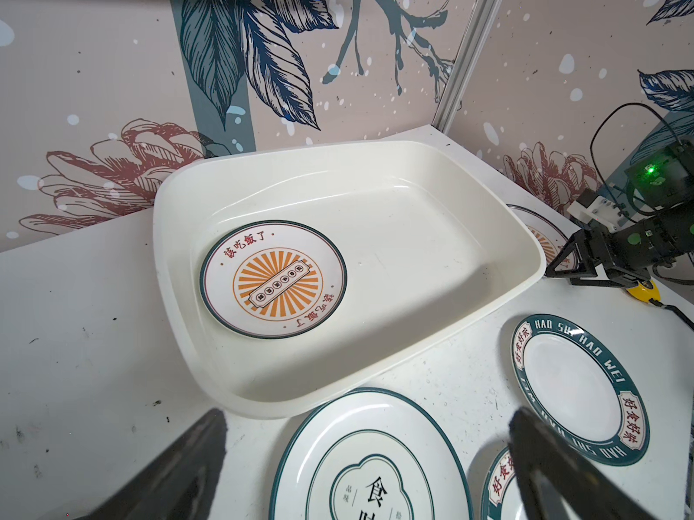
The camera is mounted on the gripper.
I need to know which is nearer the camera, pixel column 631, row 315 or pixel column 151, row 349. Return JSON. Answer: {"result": "pixel column 151, row 349"}
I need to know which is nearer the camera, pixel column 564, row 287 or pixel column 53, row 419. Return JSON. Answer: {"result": "pixel column 53, row 419"}
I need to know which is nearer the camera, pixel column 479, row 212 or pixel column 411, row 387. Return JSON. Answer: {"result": "pixel column 411, row 387"}
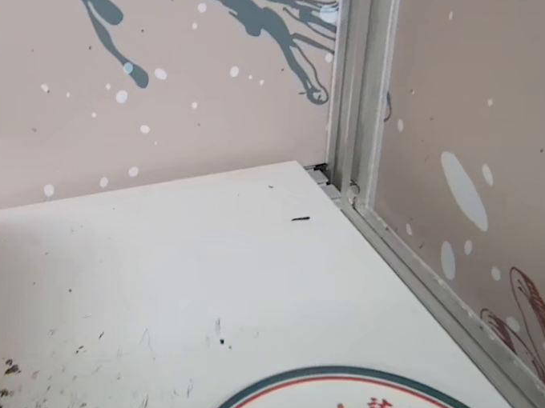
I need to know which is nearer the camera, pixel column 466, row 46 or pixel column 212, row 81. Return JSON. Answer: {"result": "pixel column 466, row 46"}
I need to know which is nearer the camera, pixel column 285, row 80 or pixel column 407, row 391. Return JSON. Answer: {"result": "pixel column 407, row 391"}
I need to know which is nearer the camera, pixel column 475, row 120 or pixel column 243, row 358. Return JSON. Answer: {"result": "pixel column 243, row 358"}
